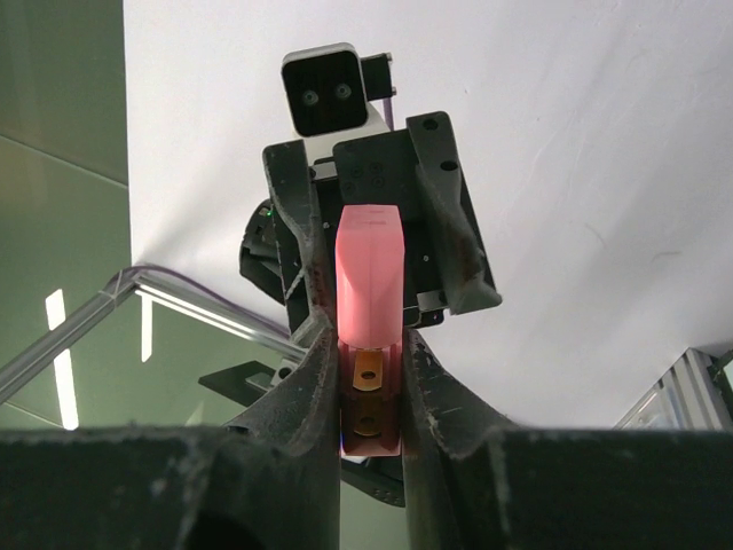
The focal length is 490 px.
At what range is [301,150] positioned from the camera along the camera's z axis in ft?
0.794

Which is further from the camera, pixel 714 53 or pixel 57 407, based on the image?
pixel 57 407

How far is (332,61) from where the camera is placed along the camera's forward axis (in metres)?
0.261

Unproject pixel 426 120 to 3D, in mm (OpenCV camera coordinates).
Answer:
(30, -76, 243)

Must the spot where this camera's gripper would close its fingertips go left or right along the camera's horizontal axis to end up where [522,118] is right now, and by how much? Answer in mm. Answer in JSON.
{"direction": "right", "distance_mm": 192}

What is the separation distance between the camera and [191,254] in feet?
2.898

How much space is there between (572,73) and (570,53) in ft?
0.074

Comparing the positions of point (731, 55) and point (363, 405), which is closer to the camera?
point (363, 405)

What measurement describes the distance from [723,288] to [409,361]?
0.718m

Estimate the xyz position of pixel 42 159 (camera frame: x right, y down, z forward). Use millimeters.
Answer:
(-778, -277, 1190)

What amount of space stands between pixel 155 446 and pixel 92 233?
55.91 inches

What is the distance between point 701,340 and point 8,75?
1438 millimetres

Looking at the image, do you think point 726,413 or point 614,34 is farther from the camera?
point 726,413

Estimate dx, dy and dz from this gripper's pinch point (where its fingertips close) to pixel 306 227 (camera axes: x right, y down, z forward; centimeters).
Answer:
(-2.6, -3.7, 4.8)

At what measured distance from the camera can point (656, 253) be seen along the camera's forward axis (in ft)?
2.135

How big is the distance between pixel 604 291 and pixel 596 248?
7.5cm

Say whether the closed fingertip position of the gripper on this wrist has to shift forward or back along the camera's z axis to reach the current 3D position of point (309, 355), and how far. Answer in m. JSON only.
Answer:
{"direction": "back", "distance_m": 0.034}

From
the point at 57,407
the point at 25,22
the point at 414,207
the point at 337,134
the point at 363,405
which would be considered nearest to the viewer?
the point at 363,405

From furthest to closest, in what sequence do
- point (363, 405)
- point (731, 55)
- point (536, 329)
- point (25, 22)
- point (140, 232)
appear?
point (25, 22) → point (140, 232) → point (536, 329) → point (731, 55) → point (363, 405)

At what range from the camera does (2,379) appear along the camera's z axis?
68.6 centimetres

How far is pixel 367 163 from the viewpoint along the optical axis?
25.0 centimetres

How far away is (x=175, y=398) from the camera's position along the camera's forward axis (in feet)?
4.656

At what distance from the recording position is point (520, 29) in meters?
0.555

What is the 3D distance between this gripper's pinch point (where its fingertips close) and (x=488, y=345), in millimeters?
700

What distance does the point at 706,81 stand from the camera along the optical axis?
0.531 metres

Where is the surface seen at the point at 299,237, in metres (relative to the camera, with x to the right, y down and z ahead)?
(-0.026, -0.014, 0.192)

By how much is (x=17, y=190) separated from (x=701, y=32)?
1.464 meters
